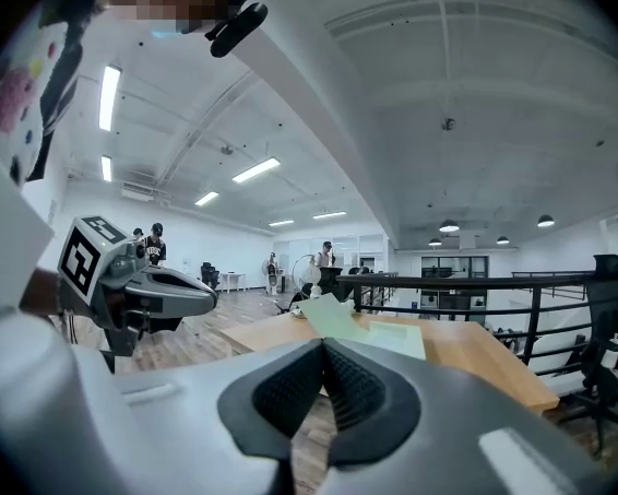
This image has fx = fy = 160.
Looking at this photo, what's the depth of the box file @ 329,317? Write numbers in words.
=> two feet
How far is the spot at 249,152 from me, looking through this camera? Write numbers in words.
=> twelve feet
Give me the direct distance from the spot at 280,212 to the box file @ 329,317. Write numbers in words.
=> twenty-one feet
How far away does the spot at 358,215 sit from the point where this was shot? Write numbers in words.
=> nineteen feet
